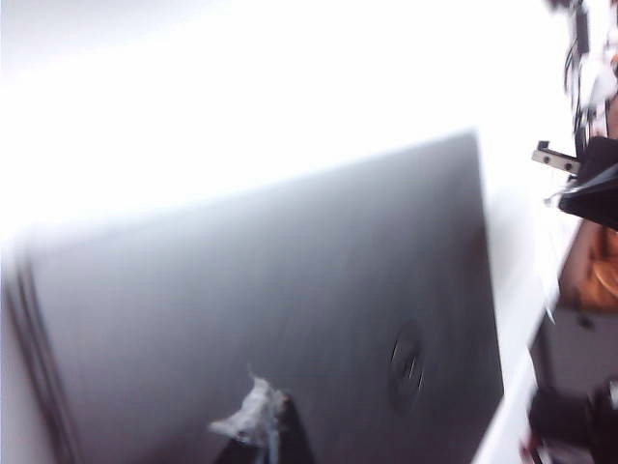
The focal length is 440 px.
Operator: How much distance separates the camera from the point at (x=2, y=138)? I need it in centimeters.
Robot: 11.2 centimeters
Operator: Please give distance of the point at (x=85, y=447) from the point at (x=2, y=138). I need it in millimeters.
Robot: 86 millimeters
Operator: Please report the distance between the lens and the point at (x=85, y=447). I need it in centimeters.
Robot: 12.4 centimeters
